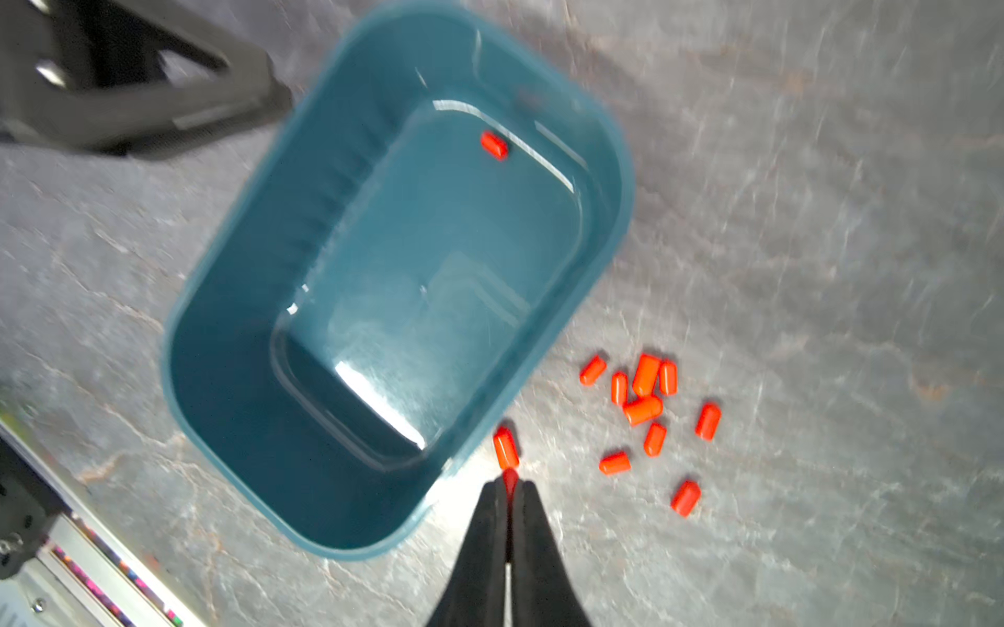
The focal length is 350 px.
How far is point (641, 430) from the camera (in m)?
0.216
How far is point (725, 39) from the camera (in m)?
0.210
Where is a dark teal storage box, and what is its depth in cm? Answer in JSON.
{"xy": [380, 260], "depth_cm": 23.5}
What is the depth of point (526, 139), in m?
0.223
